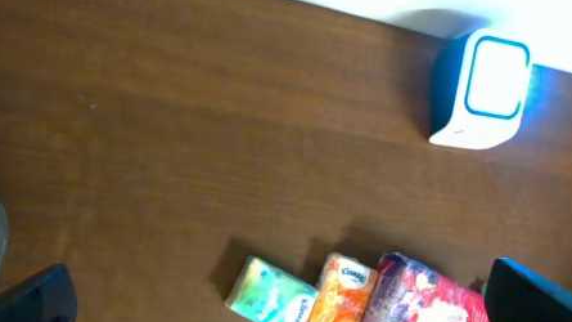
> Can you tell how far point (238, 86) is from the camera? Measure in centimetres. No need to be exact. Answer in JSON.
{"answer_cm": 45}
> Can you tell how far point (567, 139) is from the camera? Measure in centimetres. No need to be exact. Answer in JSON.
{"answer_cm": 57}
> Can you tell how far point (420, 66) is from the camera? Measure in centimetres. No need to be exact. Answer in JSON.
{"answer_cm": 52}
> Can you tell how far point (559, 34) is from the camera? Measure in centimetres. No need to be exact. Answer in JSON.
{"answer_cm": 50}
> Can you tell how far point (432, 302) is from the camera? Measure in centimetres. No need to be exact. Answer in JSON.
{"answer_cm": 42}
